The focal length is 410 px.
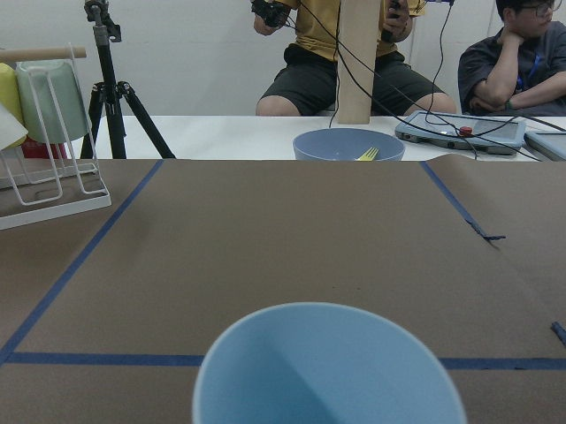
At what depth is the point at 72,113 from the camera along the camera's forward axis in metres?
0.481

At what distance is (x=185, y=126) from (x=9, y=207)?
0.730m

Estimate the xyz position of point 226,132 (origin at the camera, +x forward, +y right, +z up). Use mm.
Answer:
(1120, -154, 222)

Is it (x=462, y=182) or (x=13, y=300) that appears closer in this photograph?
(x=13, y=300)

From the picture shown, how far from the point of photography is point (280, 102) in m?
1.305

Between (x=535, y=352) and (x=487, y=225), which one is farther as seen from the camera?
(x=487, y=225)

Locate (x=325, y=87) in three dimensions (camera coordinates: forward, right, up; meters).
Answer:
(1.449, 0.146, 0.449)

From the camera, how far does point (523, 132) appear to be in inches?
40.20

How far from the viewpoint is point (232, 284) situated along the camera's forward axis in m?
0.359

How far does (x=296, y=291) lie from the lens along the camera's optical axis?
1.150 ft

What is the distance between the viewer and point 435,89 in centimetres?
135.5

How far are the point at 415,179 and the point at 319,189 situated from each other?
138 millimetres

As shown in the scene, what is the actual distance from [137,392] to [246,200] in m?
0.283

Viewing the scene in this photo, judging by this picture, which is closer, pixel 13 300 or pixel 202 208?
pixel 13 300

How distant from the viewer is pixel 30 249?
0.410 meters

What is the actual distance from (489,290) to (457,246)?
70 mm

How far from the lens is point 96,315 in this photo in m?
0.324
